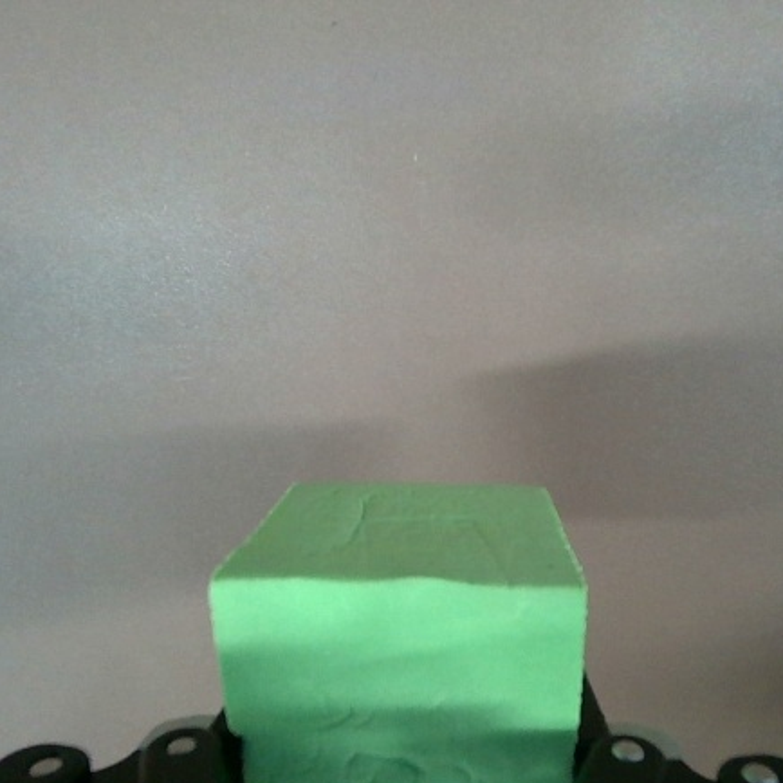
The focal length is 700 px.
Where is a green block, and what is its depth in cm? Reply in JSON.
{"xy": [397, 623], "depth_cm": 10.9}
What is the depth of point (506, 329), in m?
0.259
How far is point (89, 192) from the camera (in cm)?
24.5
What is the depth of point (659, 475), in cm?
27.7
